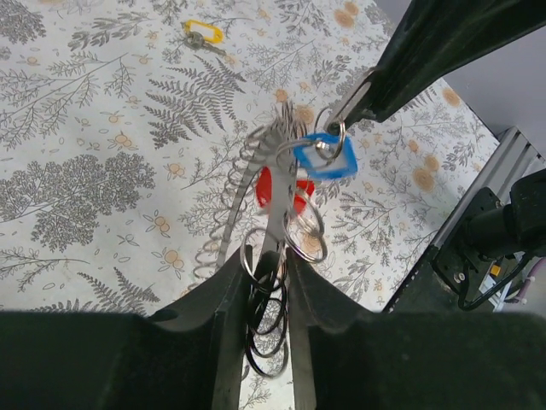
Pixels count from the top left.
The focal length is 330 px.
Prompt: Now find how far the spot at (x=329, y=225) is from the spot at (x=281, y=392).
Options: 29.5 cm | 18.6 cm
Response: 18.6 cm

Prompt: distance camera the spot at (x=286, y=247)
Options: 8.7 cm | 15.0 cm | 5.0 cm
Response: 15.0 cm

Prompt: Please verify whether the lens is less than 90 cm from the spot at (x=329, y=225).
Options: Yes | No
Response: Yes

